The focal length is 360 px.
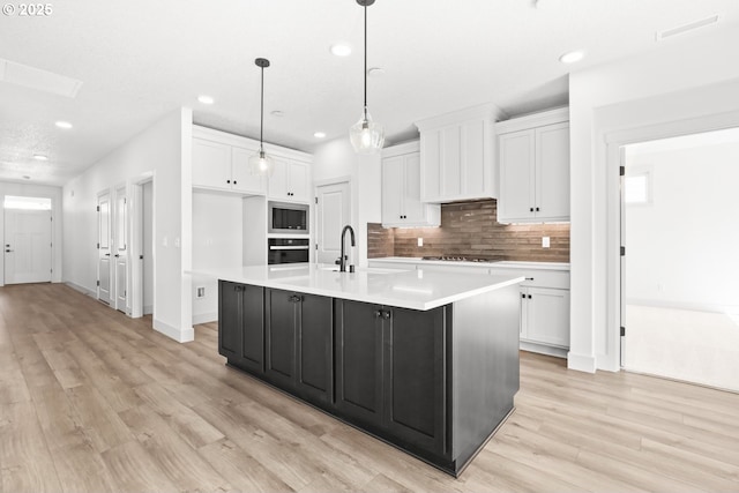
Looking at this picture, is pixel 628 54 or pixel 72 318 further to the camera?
pixel 72 318

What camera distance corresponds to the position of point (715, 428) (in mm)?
2217

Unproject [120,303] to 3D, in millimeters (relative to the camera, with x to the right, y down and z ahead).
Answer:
(-4091, 930, 5961)

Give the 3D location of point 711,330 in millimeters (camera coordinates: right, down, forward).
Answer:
(4146, 1021, 4391)

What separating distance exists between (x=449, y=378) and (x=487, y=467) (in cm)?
54

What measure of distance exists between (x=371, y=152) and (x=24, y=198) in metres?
10.9

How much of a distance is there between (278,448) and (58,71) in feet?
12.2

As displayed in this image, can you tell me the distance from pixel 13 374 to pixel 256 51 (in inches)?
136

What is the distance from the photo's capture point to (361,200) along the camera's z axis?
204 inches

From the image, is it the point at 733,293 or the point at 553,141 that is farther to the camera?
the point at 733,293

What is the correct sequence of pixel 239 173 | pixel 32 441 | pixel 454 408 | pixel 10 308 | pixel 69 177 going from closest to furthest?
pixel 454 408
pixel 32 441
pixel 239 173
pixel 10 308
pixel 69 177

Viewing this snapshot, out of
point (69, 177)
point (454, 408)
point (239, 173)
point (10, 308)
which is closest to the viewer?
point (454, 408)

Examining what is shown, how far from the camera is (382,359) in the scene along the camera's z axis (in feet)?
6.51

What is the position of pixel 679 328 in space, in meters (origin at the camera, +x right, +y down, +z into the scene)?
(3.87, 1.02, 4.52)

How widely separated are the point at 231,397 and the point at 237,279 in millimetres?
877

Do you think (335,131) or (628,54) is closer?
(628,54)

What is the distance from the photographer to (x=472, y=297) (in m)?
1.94

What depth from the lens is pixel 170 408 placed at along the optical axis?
8.21 feet

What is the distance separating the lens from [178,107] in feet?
13.6

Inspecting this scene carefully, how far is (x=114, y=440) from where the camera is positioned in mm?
2090

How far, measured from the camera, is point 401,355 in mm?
1907

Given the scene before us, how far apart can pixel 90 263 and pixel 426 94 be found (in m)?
7.68

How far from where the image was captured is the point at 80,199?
8125 mm
